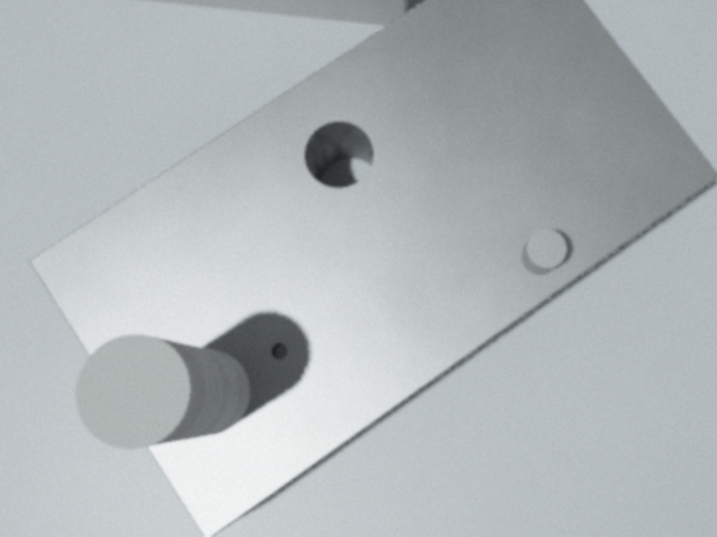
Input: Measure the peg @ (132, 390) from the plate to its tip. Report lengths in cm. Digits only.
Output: 6.8
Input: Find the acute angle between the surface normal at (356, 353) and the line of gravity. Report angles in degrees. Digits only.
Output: 0
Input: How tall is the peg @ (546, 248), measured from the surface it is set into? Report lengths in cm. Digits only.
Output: 1.5
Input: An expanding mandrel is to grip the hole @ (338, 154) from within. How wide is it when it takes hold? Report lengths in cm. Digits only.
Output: 2.1
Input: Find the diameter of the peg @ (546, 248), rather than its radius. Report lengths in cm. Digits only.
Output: 1.1
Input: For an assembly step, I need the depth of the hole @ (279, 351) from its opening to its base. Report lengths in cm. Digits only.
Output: 0.9
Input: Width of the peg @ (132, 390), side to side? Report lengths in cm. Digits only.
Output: 2.4
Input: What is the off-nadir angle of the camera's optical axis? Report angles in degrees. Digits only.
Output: 9
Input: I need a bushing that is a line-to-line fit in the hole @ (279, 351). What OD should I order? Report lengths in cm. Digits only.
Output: 0.5
